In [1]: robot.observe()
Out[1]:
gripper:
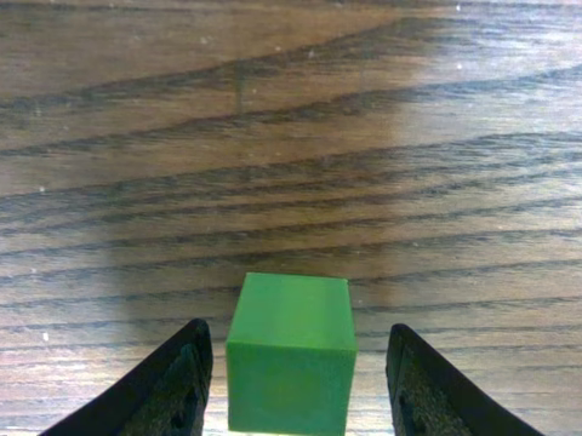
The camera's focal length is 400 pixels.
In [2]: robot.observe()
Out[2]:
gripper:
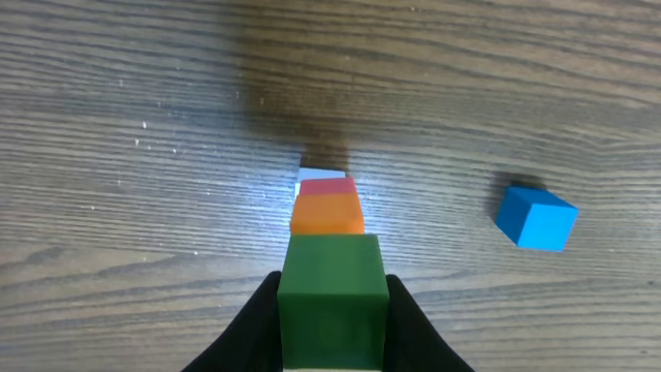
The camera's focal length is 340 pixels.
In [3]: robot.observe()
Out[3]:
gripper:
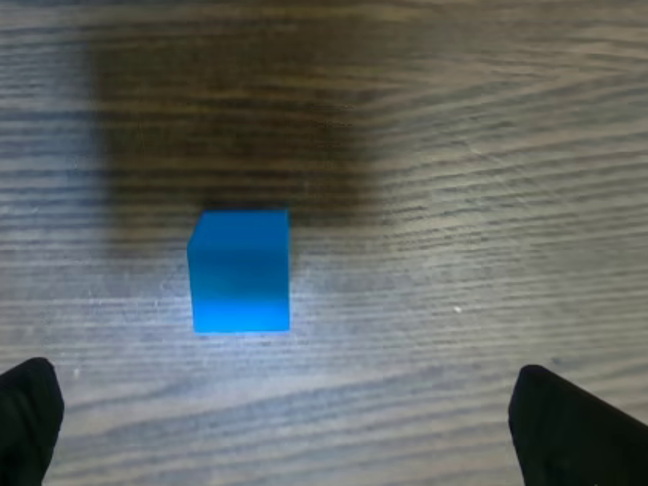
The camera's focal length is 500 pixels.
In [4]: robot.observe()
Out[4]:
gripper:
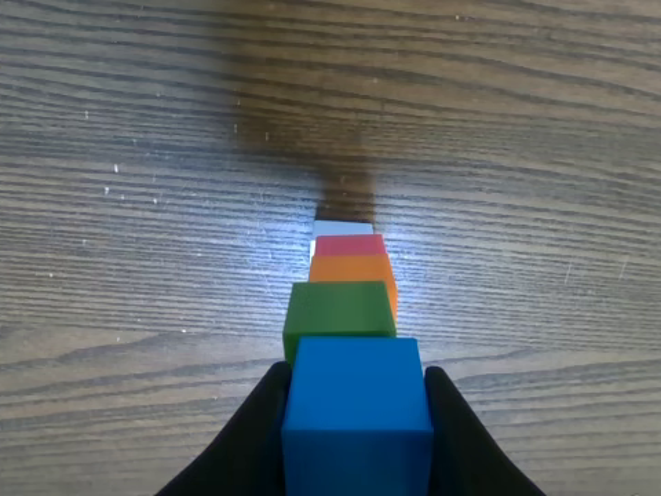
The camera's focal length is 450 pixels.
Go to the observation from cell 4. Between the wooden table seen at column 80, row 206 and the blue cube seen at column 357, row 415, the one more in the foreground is the blue cube.
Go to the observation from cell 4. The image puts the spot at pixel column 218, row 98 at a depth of 18 cm.
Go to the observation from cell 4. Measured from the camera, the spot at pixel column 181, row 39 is 18 cm away.
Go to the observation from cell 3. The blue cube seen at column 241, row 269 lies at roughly 12 cm from the camera.
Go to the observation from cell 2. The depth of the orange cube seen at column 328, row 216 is 13 cm.
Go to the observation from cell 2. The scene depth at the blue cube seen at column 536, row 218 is 17 cm.
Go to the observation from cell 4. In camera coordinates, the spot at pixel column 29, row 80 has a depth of 18 cm.
